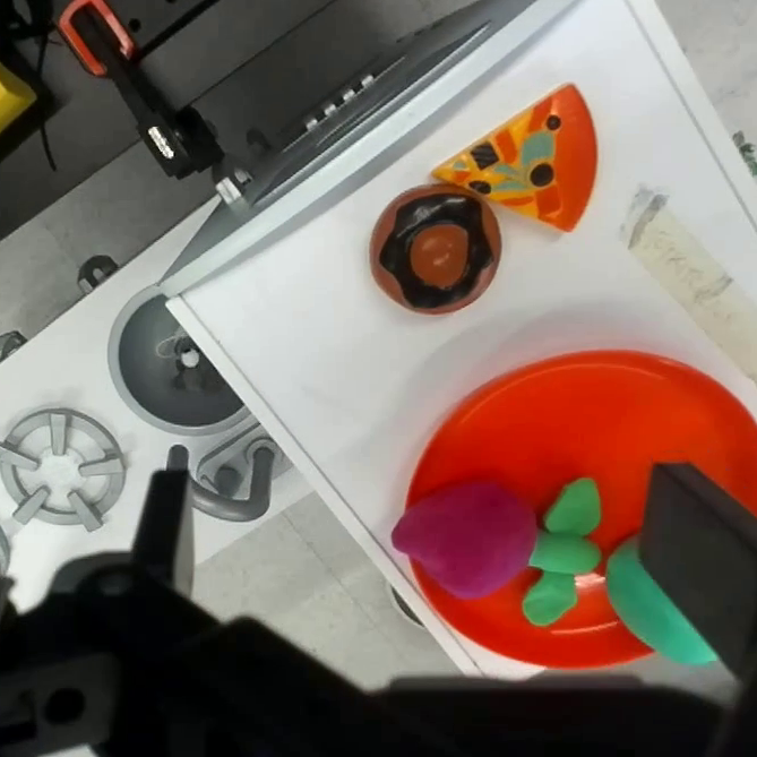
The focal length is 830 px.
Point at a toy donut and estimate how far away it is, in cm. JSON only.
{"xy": [436, 254], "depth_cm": 37.5}
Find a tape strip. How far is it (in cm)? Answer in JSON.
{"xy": [715, 290], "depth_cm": 39.6}
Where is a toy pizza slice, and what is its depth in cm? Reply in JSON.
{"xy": [539, 157], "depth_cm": 36.5}
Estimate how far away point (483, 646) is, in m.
0.452
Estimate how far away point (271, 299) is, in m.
0.412
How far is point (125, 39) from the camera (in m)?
0.454
